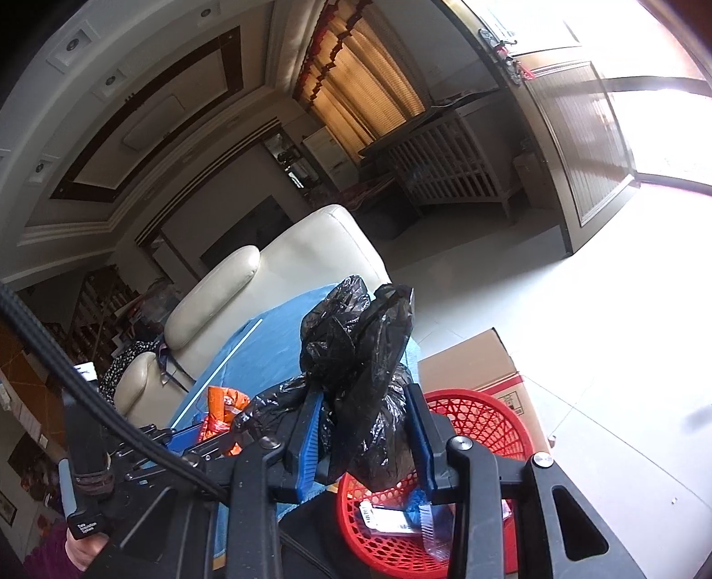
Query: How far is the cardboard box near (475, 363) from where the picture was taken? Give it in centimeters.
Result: 48.6 centimeters
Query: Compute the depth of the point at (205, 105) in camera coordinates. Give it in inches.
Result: 118.1 inches
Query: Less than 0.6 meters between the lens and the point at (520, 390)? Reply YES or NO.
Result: YES
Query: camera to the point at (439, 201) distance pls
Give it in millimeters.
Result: 2288 millimeters
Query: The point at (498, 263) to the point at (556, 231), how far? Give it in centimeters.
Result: 42.6 centimeters
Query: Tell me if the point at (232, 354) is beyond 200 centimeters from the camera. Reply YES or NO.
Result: NO
